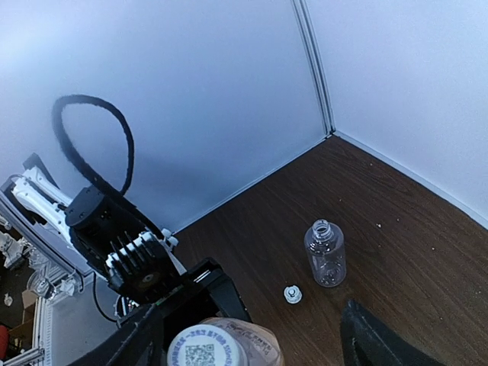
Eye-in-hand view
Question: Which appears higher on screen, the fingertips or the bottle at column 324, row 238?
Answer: the bottle at column 324, row 238

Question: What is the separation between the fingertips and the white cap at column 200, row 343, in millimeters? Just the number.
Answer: 22

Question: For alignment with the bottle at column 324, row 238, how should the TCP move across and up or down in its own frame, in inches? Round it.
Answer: 5 right and 6 down

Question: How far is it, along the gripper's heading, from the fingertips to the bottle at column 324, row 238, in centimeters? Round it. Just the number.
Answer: 26

